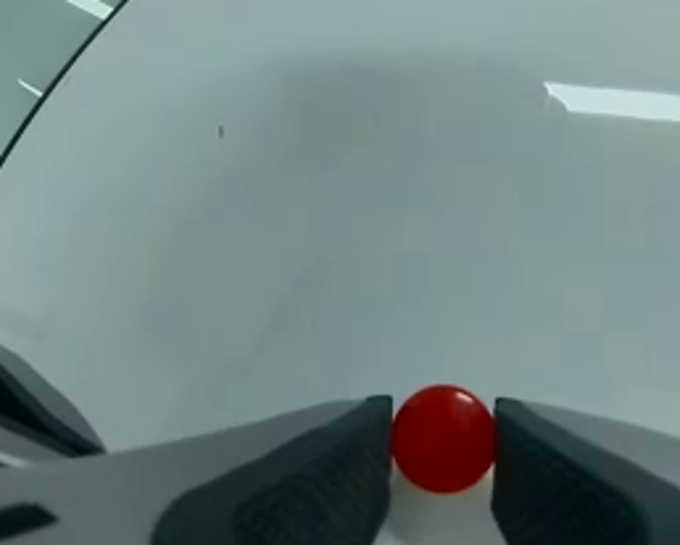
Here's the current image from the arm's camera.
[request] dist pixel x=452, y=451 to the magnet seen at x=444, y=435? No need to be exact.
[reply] 5 millimeters
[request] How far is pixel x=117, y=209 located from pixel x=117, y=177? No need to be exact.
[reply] 32 millimeters
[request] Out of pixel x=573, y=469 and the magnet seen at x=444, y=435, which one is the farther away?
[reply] The magnet seen at x=444, y=435
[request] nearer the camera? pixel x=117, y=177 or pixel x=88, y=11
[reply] Pixel x=117, y=177
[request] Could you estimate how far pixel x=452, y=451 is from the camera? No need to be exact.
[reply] 103 millimeters
